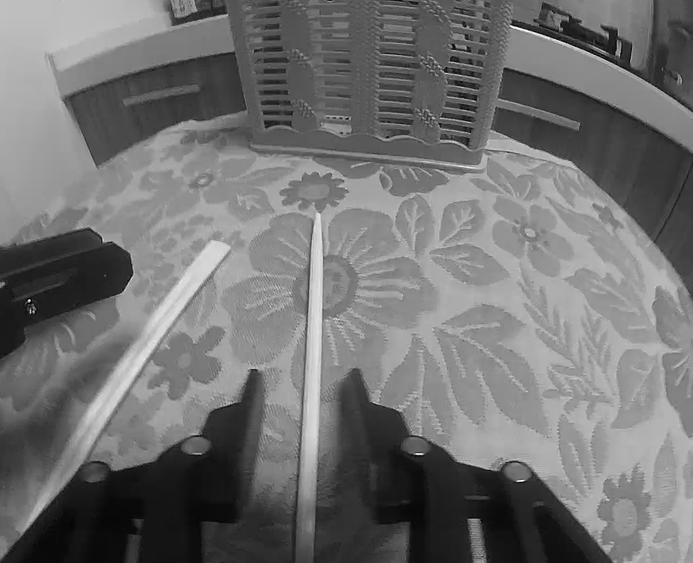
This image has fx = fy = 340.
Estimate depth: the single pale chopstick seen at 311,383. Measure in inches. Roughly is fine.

5 inches

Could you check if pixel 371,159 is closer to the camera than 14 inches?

yes

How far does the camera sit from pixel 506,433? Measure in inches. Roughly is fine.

5 inches

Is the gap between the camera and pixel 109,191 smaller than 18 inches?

yes

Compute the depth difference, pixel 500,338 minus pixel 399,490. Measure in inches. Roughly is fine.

3 inches

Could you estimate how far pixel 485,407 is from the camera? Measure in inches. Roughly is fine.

5 inches

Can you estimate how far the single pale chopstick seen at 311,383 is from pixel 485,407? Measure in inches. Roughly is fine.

3 inches

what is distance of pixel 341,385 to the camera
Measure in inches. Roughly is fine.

5 inches

